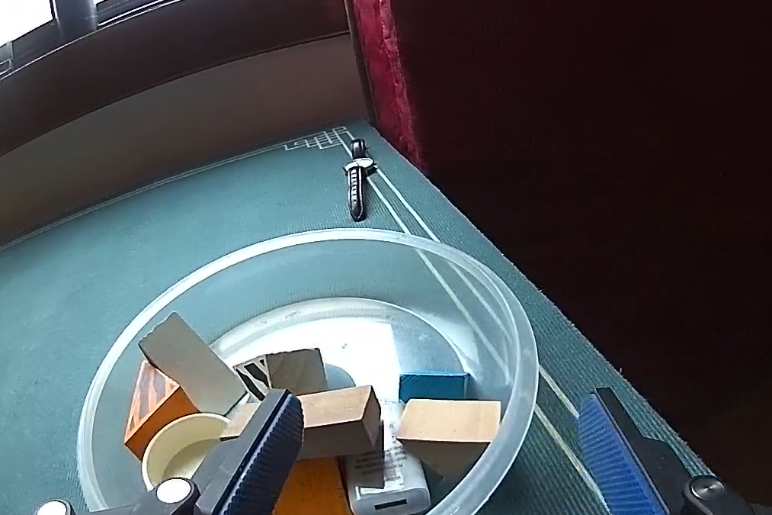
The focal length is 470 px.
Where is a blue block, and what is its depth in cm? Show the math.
Position in the image: (439, 385)
Edges: (399, 387), (467, 384)
Apparent size = sqrt((467 - 399)**2 + (387 - 384)**2) = 68 px
True size ~ 3.1 cm
Distance from the camera = focal length * true size / apparent size = 470 * 3.1 / 68 = 21.4 cm
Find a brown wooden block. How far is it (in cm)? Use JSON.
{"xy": [447, 433], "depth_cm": 17.3}
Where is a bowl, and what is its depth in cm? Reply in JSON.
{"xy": [388, 306], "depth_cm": 28.5}
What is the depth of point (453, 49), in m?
0.425
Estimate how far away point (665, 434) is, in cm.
18.5
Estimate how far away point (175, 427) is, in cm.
18.3
